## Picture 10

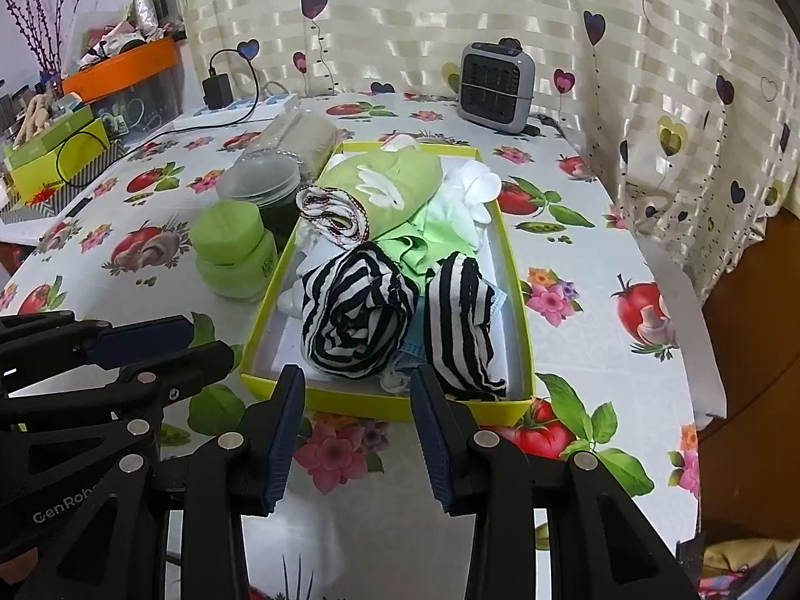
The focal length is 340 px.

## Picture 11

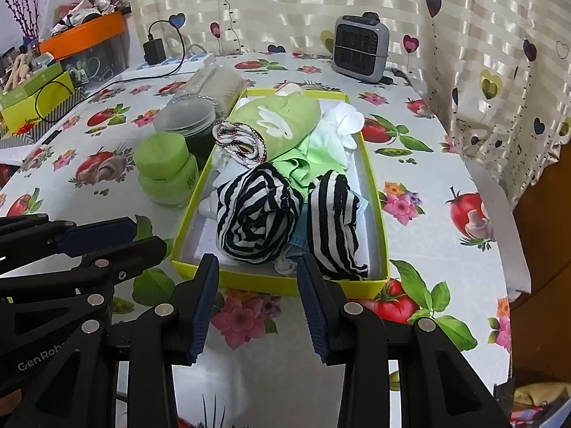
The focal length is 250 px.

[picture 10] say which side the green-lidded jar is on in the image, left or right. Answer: left
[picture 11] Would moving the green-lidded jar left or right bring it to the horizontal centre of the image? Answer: right
